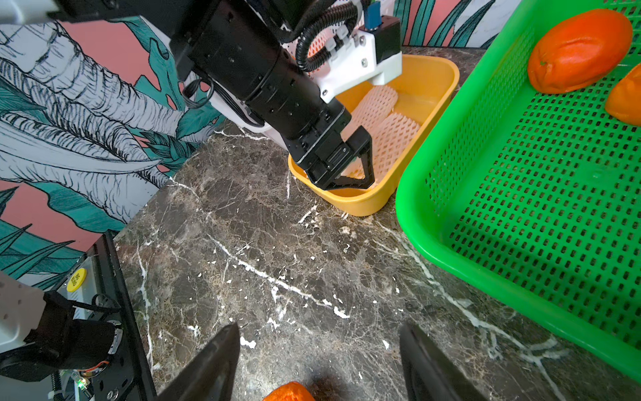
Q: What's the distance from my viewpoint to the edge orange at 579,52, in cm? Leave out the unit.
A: 24.1
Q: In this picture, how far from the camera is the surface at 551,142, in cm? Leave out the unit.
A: 26.4
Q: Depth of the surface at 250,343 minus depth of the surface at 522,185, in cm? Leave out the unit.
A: 4.4
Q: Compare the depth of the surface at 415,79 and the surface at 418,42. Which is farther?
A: surface at 418,42
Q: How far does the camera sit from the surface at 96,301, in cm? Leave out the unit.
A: 44.3
